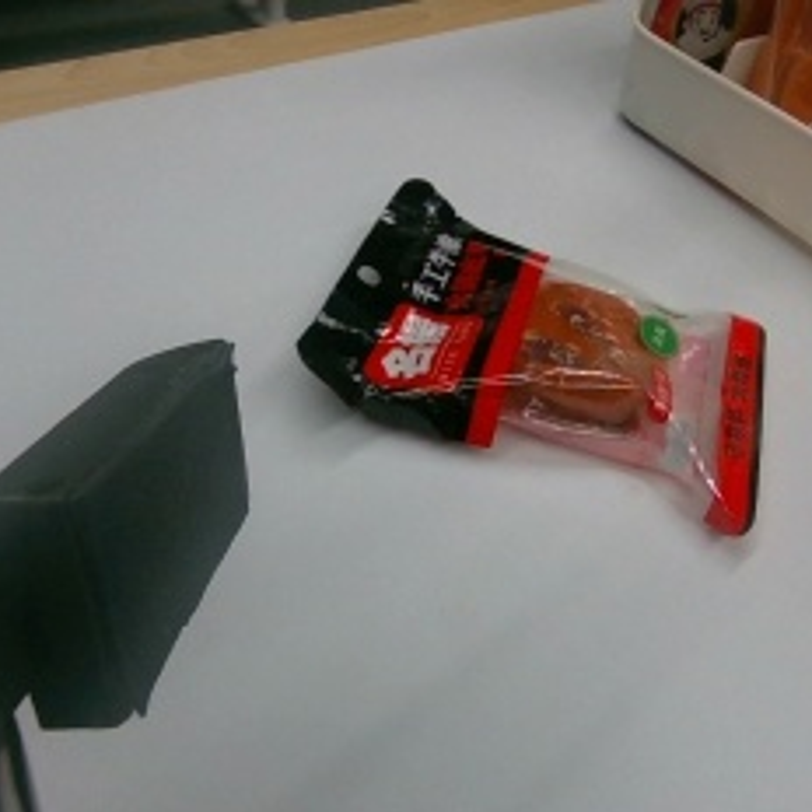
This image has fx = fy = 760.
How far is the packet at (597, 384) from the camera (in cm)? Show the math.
Real size: about 15.2 cm
Edge pixels: (345, 277), (757, 453)
Apparent size = sqrt((757 - 345)^2 + (453 - 277)^2) = 448 px
Depth = focal length * real size / apparent size = 760 * 15.2 / 448 = 25.8 cm
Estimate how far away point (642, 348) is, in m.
0.265
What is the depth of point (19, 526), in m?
0.064
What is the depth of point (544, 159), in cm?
36.9
